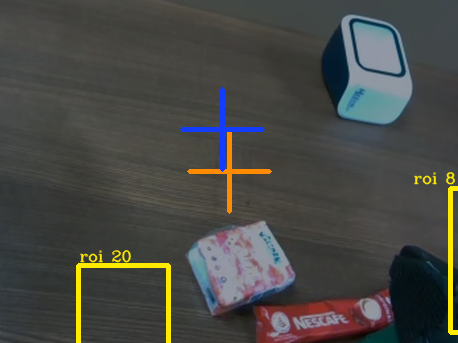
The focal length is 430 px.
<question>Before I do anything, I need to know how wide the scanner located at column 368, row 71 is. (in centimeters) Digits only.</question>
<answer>10.9</answer>
